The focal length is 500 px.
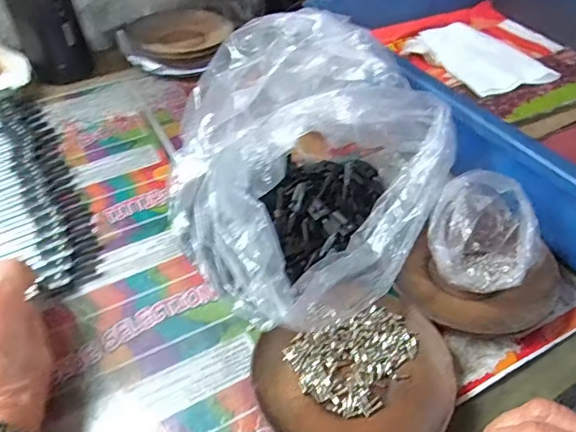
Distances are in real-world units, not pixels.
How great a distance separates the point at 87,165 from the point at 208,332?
21.5 cm

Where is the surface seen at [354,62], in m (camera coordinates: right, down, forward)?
(0.050, -0.115, 0.376)

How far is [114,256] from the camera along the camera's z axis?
1.238ft

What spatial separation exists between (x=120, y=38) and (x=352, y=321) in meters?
0.432

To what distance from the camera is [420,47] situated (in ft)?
1.790

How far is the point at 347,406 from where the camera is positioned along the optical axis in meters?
0.284

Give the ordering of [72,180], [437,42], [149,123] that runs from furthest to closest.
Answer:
1. [437,42]
2. [149,123]
3. [72,180]

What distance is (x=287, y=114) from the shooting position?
382mm

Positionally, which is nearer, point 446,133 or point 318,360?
point 318,360

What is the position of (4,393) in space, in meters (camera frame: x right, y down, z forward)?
(-0.141, 0.088, 0.249)

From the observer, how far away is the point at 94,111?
51.7 centimetres

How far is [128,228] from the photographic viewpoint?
398 mm

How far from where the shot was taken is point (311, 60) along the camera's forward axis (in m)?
0.390

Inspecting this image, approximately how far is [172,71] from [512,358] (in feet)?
1.416

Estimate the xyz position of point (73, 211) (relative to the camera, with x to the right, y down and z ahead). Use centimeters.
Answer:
(-17.5, -0.4, 40.9)

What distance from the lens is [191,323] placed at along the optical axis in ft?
1.104

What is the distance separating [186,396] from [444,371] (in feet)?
0.511

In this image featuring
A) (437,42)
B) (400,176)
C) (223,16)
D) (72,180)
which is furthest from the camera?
(223,16)

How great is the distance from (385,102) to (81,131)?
0.984 ft

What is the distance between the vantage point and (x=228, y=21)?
611 millimetres

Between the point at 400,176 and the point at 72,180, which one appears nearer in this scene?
the point at 400,176

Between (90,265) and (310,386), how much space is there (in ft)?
0.613
